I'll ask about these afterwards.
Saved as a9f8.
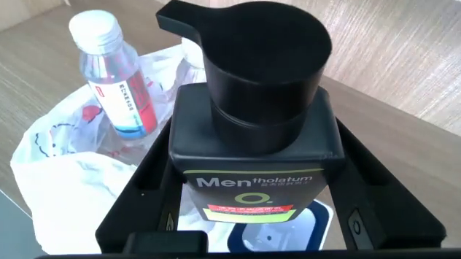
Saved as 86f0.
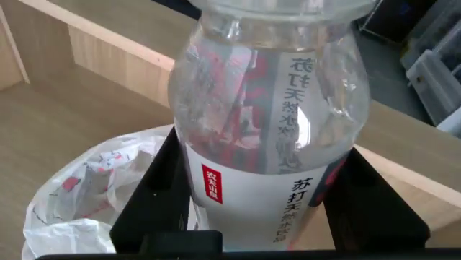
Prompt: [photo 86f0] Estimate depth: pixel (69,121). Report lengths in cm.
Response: 53.9

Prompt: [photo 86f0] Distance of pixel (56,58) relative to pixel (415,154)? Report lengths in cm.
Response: 82.8

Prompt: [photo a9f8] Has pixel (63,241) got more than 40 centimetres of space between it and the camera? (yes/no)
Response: No

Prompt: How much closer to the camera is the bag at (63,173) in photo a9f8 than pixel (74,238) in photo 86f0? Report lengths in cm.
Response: 9.8

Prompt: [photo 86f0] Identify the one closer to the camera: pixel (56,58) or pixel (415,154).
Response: pixel (415,154)

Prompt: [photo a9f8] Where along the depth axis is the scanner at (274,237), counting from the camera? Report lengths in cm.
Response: 23.1

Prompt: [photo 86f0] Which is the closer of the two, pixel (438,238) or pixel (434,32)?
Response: pixel (438,238)

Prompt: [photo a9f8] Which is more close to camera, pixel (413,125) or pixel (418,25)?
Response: pixel (418,25)

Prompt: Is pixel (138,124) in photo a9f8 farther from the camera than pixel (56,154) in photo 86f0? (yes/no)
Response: No

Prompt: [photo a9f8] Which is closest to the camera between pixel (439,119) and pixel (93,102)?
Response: pixel (93,102)

